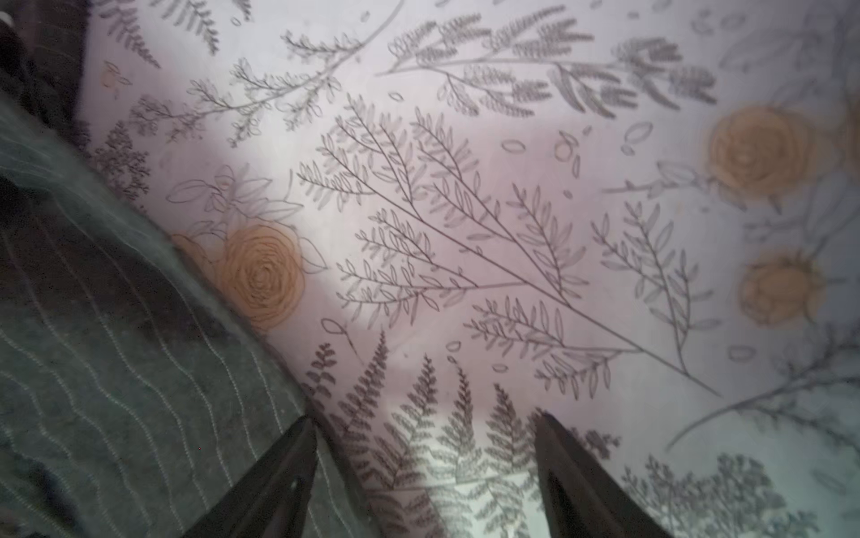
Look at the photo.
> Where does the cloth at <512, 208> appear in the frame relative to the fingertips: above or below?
above
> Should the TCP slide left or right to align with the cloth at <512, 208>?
right
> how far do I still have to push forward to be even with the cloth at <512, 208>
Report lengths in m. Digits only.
0.040
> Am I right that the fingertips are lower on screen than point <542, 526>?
no
